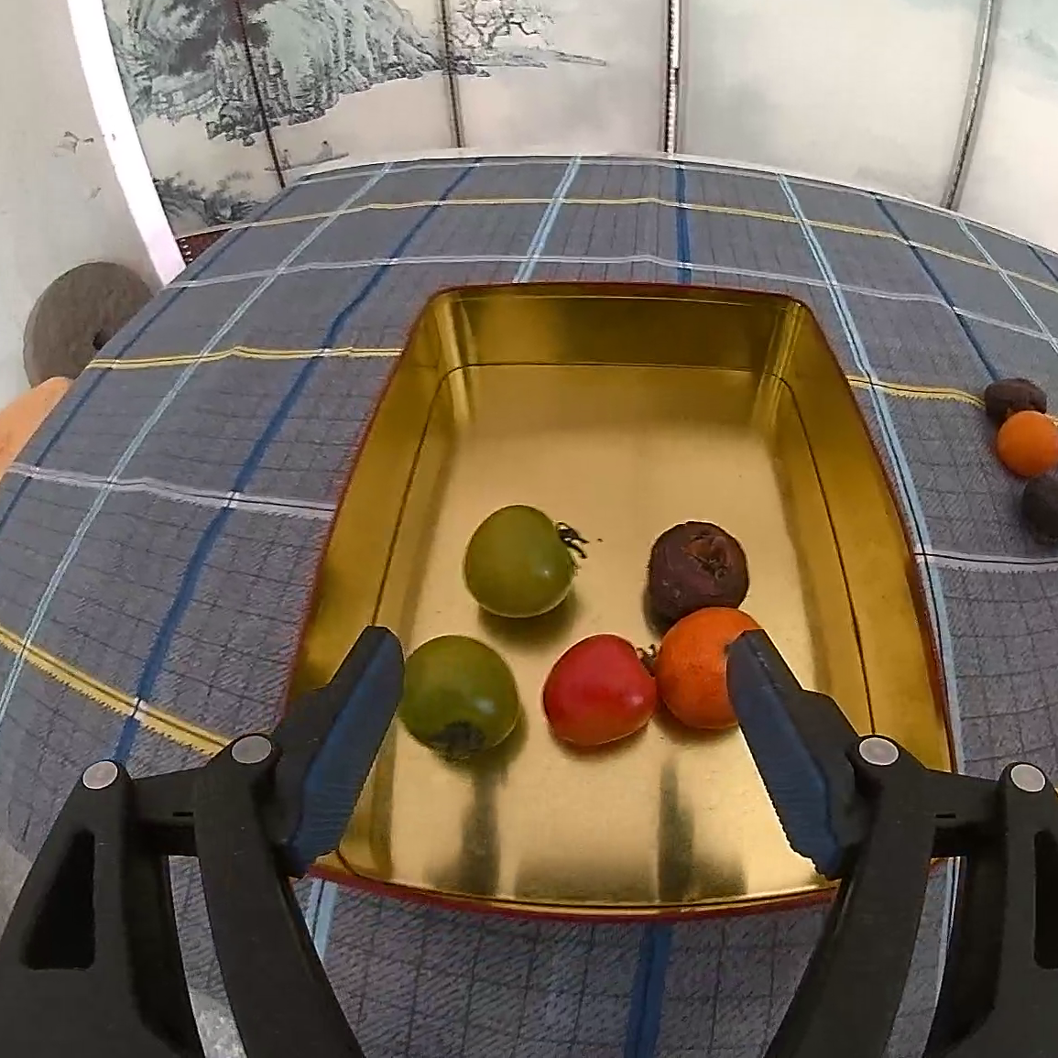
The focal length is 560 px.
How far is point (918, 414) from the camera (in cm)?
25.2
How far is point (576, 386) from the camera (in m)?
0.267
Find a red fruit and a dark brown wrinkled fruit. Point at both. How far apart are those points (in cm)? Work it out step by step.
Red fruit: pixel (597, 688), depth ≈ 15.0 cm
Dark brown wrinkled fruit: pixel (699, 568), depth ≈ 17.9 cm
Gap in the image plane ≈ 4.6 cm
Depth gap = 17.9 - 15.0 = 2.9 cm
Straight-line distance = √(gap in the image plane² + depth gap²) = √(4.6² + 2.9²) = 5.4 cm
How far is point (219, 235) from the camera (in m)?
1.265
